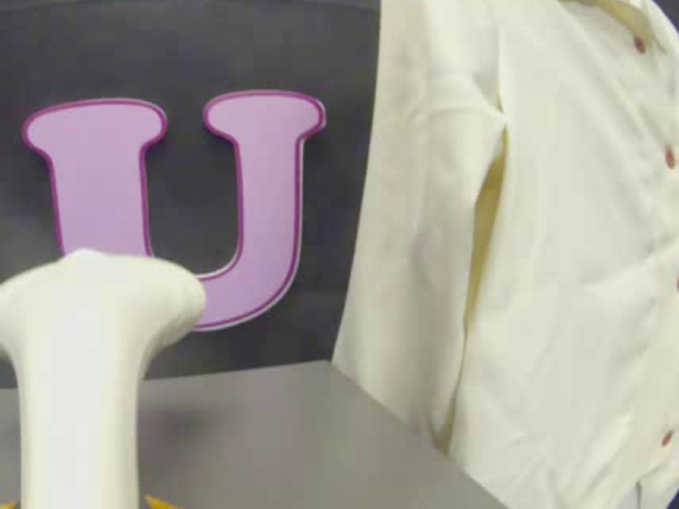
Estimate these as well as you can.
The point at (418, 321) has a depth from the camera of twelve inches.
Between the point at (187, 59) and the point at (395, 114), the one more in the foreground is the point at (395, 114).
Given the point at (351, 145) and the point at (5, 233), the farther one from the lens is the point at (351, 145).
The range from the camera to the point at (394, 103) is twelve inches.
